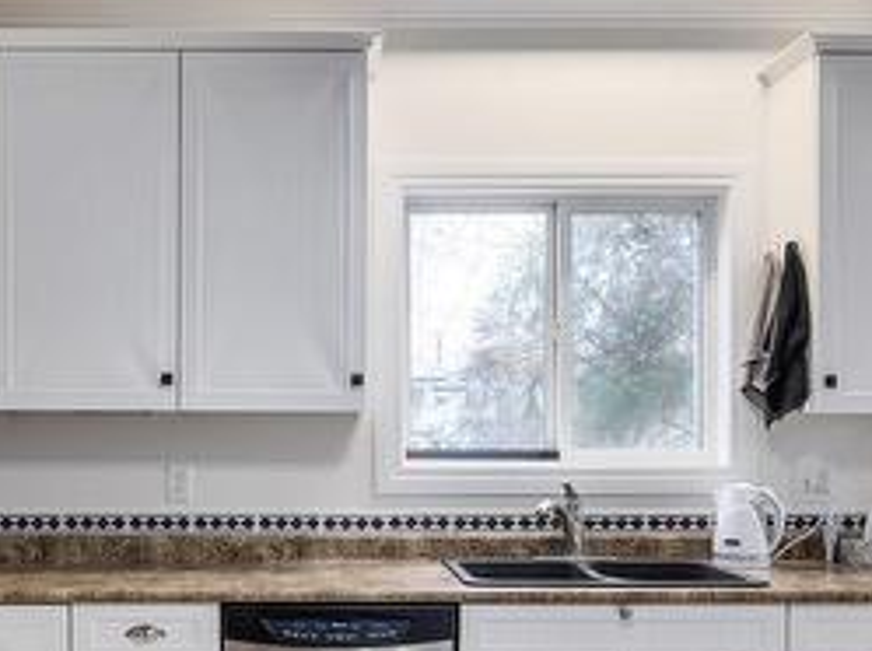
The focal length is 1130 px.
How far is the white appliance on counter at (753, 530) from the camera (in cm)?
330.8
